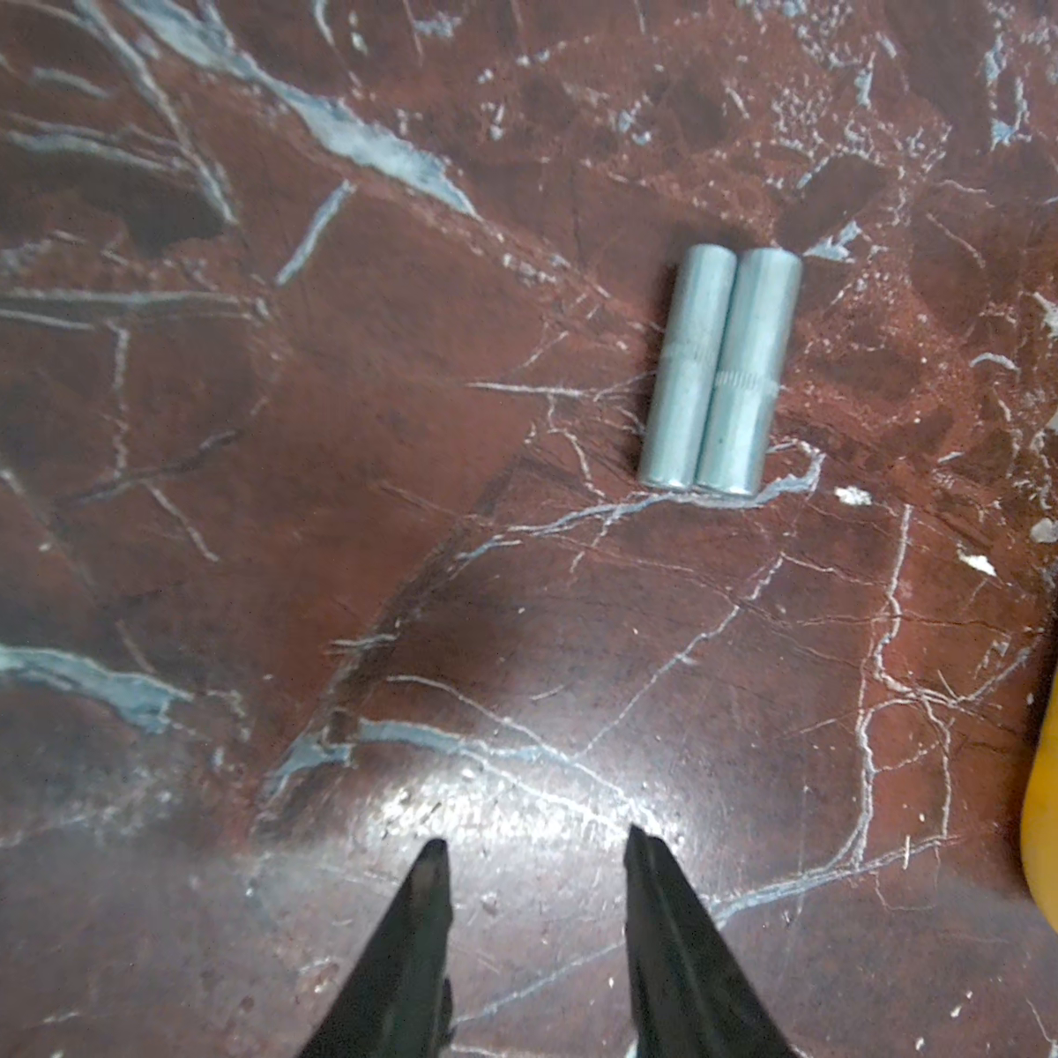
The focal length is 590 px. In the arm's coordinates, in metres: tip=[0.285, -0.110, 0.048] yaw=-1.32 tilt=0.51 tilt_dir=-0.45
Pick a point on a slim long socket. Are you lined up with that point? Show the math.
Slim long socket: at (711, 262)
Where the gripper would land: (487, 763)
Error right in the image ≈ 0.044 m
Error up in the image ≈ 0.097 m
Image right, in the arm's axes = (cos(yaw), sin(yaw)) = (cos(-1.32), sin(-1.32)) = (0.248, -0.969)
Image up, in the arm's axes = (-sin(yaw), cos(yaw)) = (0.969, 0.248)
Move = error right * image right + error up * image up = 0.044 * (0.248, -0.969) + 0.097 * (0.969, 0.248) = (0.105, -0.019) m
Target = tip + move = (0.285, -0.110) + (0.105, -0.019) = (0.390, -0.129) m
Length of the move = sqrt(0.105^2 + (-0.019)^2) = 0.107 m
Lined up (within 0.02 m)? 0.107 >= 0.02, so no
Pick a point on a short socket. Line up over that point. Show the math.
Short socket: at (769, 270)
Where the gripper would land: (487, 763)
Error right in the image ≈ 0.056 m
Error up in the image ≈ 0.096 m
Image right, in the arm's axes = (cos(yaw), sin(yaw)) = (cos(-1.32), sin(-1.32)) = (0.248, -0.969)
Image up, in the arm's axes = (-sin(yaw), cos(yaw)) = (0.969, 0.248)
Move = error right * image right + error up * image up = 0.056 * (0.248, -0.969) + 0.096 * (0.969, 0.248) = (0.107, -0.030) m
Target = tip + move = (0.285, -0.110) + (0.107, -0.030) = (0.392, -0.140) m
Length of the move = sqrt(0.107^2 + (-0.030)^2) = 0.111 m
Lined up already (within 0.02 m)? 0.111 >= 0.02, so no
